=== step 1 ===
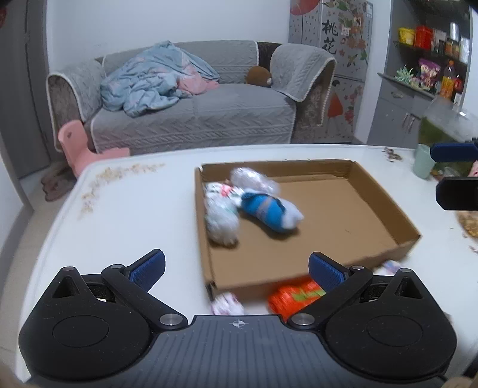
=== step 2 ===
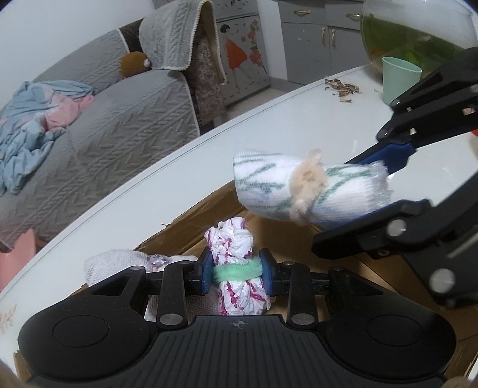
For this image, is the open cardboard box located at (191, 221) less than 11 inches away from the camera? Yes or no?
yes
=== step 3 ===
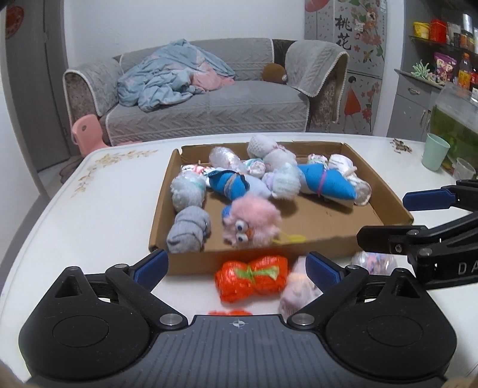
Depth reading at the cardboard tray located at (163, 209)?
10.0 inches
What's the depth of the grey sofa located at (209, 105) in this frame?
43.5 inches
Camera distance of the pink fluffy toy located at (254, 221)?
9.4 inches
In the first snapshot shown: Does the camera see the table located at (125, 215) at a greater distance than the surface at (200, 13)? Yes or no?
no
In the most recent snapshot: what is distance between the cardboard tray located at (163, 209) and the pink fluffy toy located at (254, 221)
4.3 inches
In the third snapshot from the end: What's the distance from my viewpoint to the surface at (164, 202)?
14.9 inches
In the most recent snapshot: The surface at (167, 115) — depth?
42.2 inches
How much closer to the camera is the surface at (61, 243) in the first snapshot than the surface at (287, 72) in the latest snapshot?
40.7 inches
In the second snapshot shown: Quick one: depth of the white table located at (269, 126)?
12.0 inches
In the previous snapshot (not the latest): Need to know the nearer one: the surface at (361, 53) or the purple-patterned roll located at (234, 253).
the purple-patterned roll located at (234, 253)
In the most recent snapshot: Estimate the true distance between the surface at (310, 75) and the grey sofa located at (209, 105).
22.8 inches
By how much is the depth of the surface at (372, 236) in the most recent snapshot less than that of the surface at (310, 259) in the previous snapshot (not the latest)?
1.3 inches
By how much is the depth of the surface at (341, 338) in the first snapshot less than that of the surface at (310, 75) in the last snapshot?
38.6 inches
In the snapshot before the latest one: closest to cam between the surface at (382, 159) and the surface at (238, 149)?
the surface at (382, 159)
